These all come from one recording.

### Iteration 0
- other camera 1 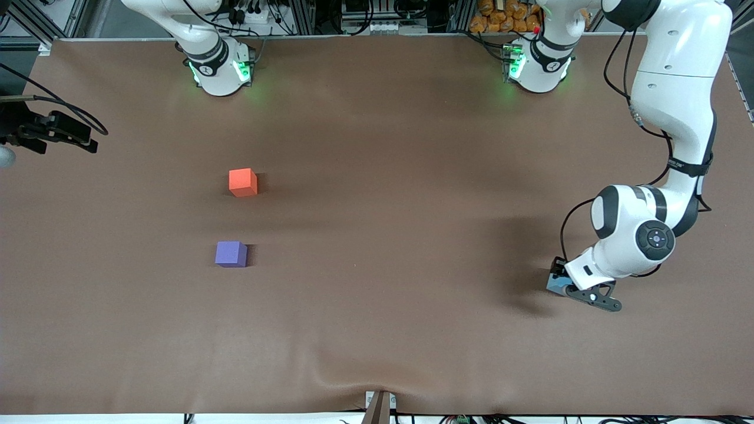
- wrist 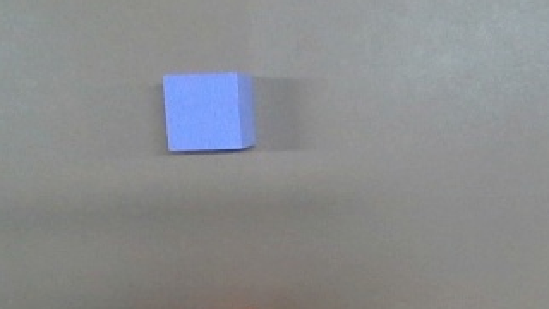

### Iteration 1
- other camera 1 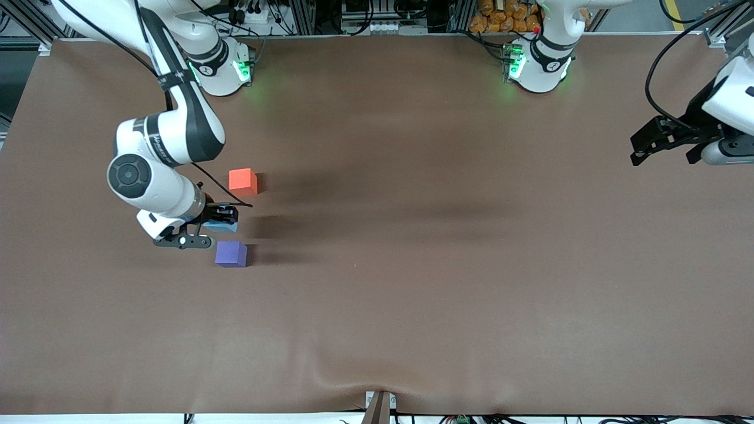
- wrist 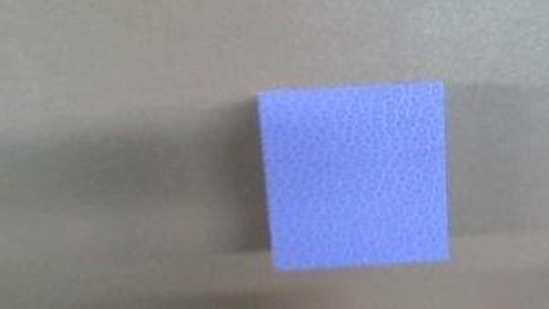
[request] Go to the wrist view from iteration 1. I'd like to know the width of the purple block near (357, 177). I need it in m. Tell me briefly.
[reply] It measures about 0.057 m.
